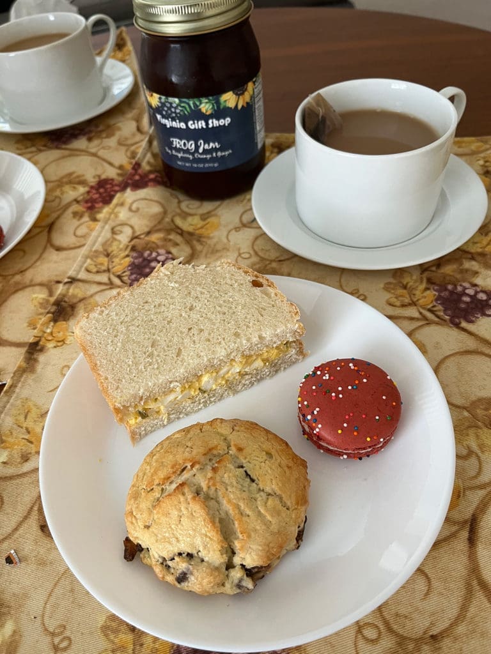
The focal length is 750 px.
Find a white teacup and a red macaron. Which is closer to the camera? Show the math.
White teacup: at (375, 178), depth ≈ 38.6 cm
Red macaron: at (349, 408), depth ≈ 34.2 cm
Compare the depths: 34.2 < 38.6
Closer to the camera: red macaron
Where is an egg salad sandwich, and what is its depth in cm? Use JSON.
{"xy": [187, 341], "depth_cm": 37.9}
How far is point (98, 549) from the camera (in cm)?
32.0
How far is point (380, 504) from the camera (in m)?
0.33
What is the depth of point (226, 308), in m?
0.39
